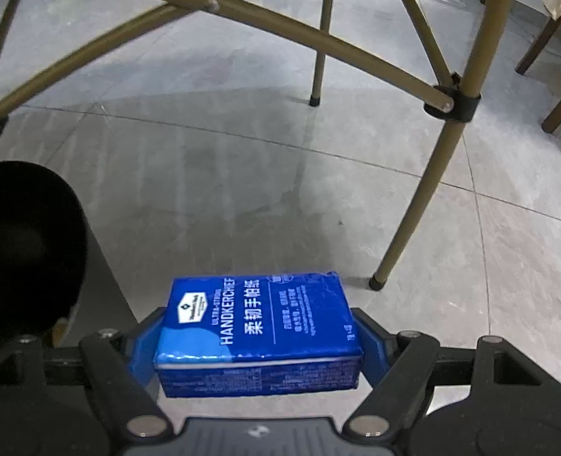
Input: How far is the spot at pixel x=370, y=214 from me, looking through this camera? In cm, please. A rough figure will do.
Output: The distance between the lens and the spot at pixel x=370, y=214 is 61 centimetres.
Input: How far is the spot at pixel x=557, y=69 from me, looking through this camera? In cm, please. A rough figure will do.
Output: The distance between the lens and the spot at pixel x=557, y=69 is 120 centimetres.
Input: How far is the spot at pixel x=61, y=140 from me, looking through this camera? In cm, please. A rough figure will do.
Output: The distance between the lens and the spot at pixel x=61, y=140 is 66 centimetres.
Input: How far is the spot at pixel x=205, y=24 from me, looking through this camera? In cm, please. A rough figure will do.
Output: The distance between the lens and the spot at pixel x=205, y=24 is 100 centimetres.
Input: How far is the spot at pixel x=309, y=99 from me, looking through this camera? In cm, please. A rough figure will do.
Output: The distance between the lens and the spot at pixel x=309, y=99 is 79 centimetres.
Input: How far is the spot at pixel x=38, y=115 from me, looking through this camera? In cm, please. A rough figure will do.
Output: The distance between the lens and the spot at pixel x=38, y=115 is 71 centimetres.
